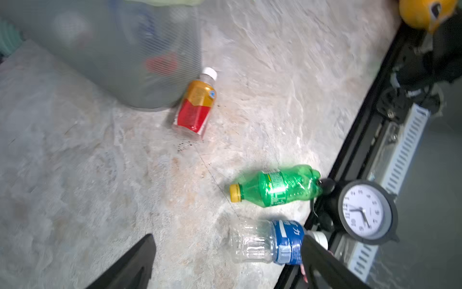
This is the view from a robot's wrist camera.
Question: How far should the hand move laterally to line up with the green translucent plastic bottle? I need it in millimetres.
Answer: Right by 79 millimeters.

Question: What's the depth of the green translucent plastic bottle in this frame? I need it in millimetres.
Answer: About 271 millimeters.

